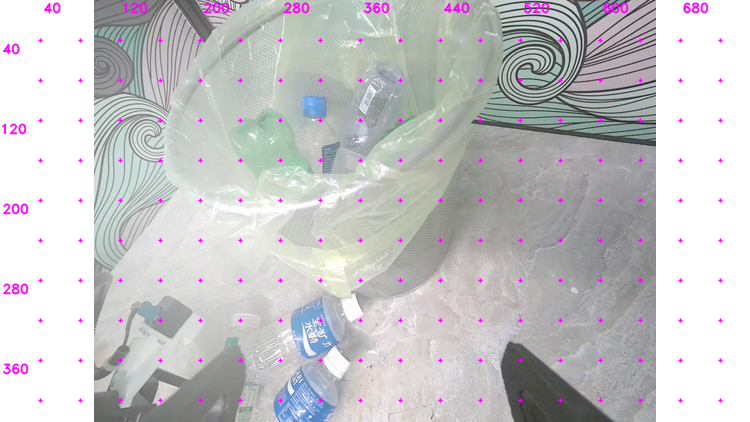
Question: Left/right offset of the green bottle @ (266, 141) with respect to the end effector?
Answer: 10.4 cm left.

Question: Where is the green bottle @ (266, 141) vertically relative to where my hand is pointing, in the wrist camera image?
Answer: 2.4 cm up.

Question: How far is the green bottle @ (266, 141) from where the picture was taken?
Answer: 26.9 cm.

